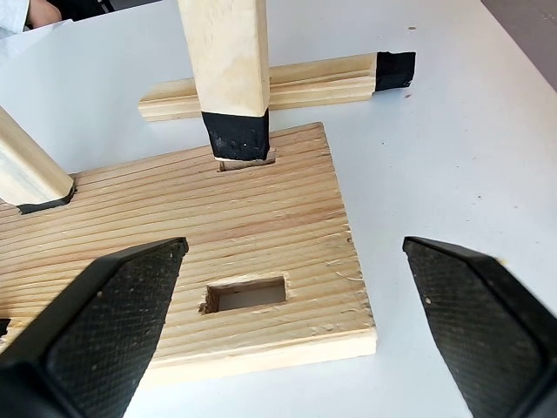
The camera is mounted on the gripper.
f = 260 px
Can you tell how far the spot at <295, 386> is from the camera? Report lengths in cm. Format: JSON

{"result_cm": 11.3}

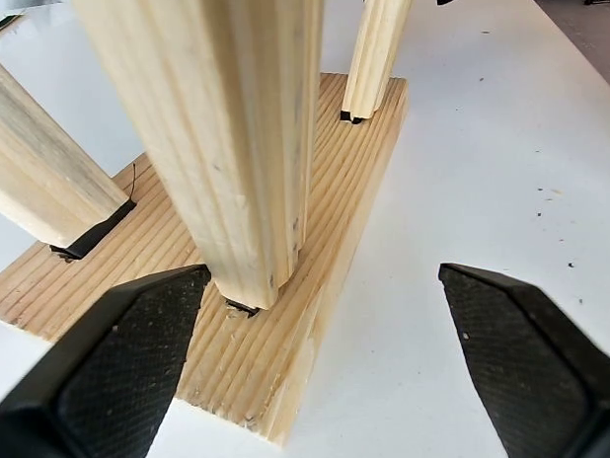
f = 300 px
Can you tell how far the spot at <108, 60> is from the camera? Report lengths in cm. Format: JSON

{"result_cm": 5.2}

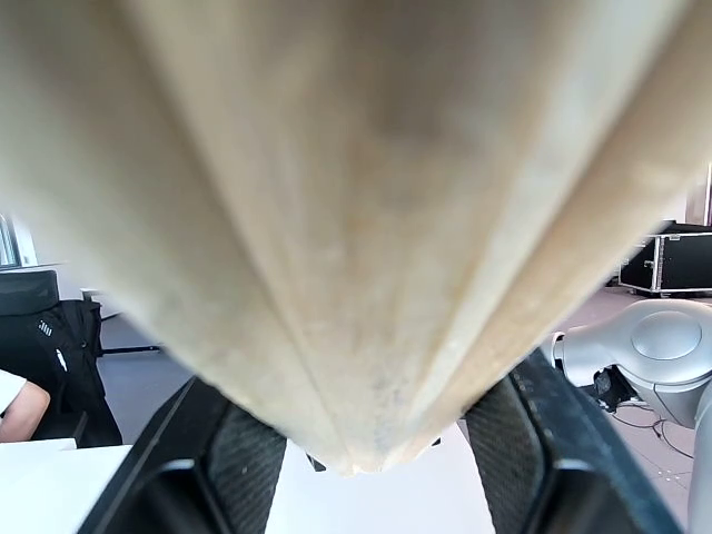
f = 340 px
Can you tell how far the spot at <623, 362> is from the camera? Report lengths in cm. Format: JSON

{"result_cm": 25.5}

